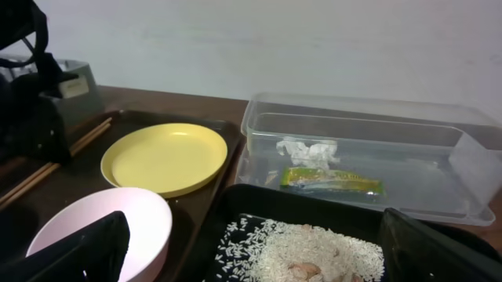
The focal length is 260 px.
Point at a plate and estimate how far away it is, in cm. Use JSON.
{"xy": [166, 159], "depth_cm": 40.2}
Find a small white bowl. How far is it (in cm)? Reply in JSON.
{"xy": [143, 207], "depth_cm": 27.0}
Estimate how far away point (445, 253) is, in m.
0.06
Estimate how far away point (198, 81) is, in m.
0.62
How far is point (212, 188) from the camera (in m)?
0.35
